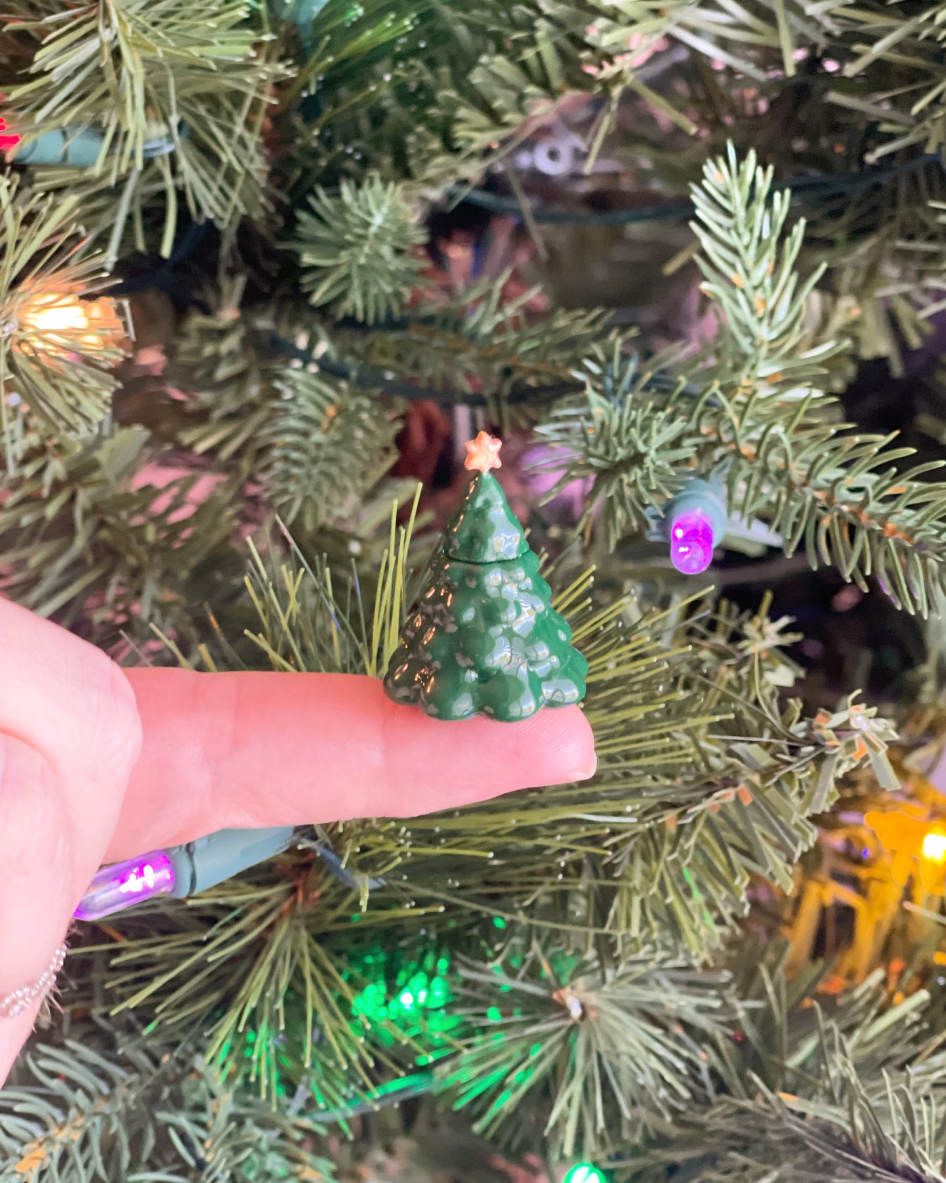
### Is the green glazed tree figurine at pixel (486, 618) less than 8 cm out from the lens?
no

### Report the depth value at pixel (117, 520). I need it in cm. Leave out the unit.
17.9

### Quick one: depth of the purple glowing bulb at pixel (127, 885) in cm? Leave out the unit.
14.3

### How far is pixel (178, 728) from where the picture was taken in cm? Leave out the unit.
13.6

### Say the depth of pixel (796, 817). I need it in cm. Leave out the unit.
15.7

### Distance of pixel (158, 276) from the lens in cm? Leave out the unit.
18.5

